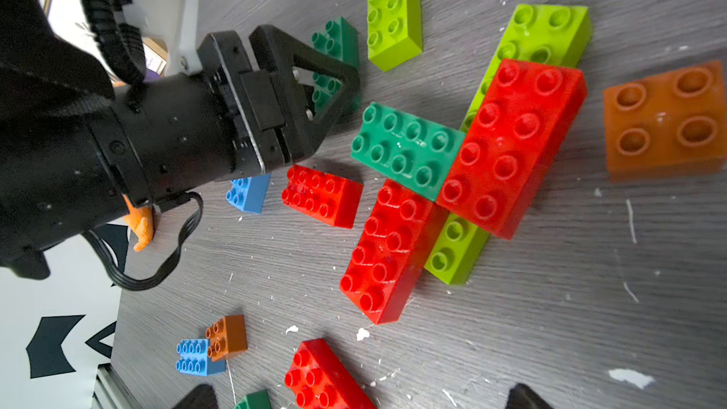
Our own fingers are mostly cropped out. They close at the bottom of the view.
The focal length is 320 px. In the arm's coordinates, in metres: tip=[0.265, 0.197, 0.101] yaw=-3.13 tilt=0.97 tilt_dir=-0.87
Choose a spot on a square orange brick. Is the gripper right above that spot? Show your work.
Square orange brick: at (667, 119)
Spot straight below the gripper: (489, 358)
Gap right in the image ≈ 0.078 m
Gap up in the image ≈ 0.085 m
Image right, in the arm's axes = (cos(yaw), sin(yaw)) = (cos(-3.13), sin(-3.13)) = (-1.000, -0.012)
Image up, in the arm's axes = (-sin(yaw), cos(yaw)) = (0.012, -1.000)
Move = gap right × image right + gap up × image up = 0.078 × (-1.000, -0.012) + 0.085 × (0.012, -1.000) = (-0.077, -0.086) m
Goal = tip + move = (0.265, 0.197) + (-0.077, -0.086) = (0.188, 0.111) m
Length of the move = √((-0.077)² + (-0.086)²) = 0.115 m
Lined up (within 0.02 m)? 0.115 ≥ 0.02, so no
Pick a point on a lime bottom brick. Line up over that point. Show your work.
Lime bottom brick: at (543, 27)
Spot straight below the gripper: (489, 358)
Gap right in the image ≈ 0.045 m
Gap up in the image ≈ 0.138 m
Image right, in the arm's axes = (cos(yaw), sin(yaw)) = (cos(-3.13), sin(-3.13)) = (-1.000, -0.012)
Image up, in the arm's axes = (-sin(yaw), cos(yaw)) = (0.012, -1.000)
Move = gap right × image right + gap up × image up = 0.045 × (-1.000, -0.012) + 0.138 × (0.012, -1.000) = (-0.043, -0.139) m
Goal = tip + move = (0.265, 0.197) + (-0.043, -0.139) = (0.222, 0.058) m
Length of the move = √((-0.043)² + (-0.139)²) = 0.145 m
Lined up before moving (within 0.02 m)? 0.145 ≥ 0.02, so no
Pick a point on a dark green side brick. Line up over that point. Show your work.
Dark green side brick: at (404, 146)
Spot straight below the gripper: (489, 358)
Gap right in the image ≈ -0.021 m
Gap up in the image ≈ 0.099 m
Image right, in the arm's axes = (cos(yaw), sin(yaw)) = (cos(-3.13), sin(-3.13)) = (-1.000, -0.012)
Image up, in the arm's axes = (-sin(yaw), cos(yaw)) = (0.012, -1.000)
Move = gap right × image right + gap up × image up = -0.021 × (-1.000, -0.012) + 0.099 × (0.012, -1.000) = (0.022, -0.099) m
Goal = tip + move = (0.265, 0.197) + (0.022, -0.099) = (0.287, 0.098) m
Length of the move = √(0.022² + (-0.099)²) = 0.101 m
Lined up before moving (within 0.02 m)? 0.101 ≥ 0.02, so no
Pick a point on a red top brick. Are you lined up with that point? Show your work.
Red top brick: at (512, 146)
Spot straight below the gripper: (489, 358)
Gap right in the image ≈ 0.031 m
Gap up in the image ≈ 0.084 m
Image right, in the arm's axes = (cos(yaw), sin(yaw)) = (cos(-3.13), sin(-3.13)) = (-1.000, -0.012)
Image up, in the arm's axes = (-sin(yaw), cos(yaw)) = (0.012, -1.000)
Move = gap right × image right + gap up × image up = 0.031 × (-1.000, -0.012) + 0.084 × (0.012, -1.000) = (-0.030, -0.084) m
Goal = tip + move = (0.265, 0.197) + (-0.030, -0.084) = (0.235, 0.113) m
Length of the move = √((-0.030)² + (-0.084)²) = 0.089 m
Lined up (within 0.02 m)? 0.089 ≥ 0.02, so no
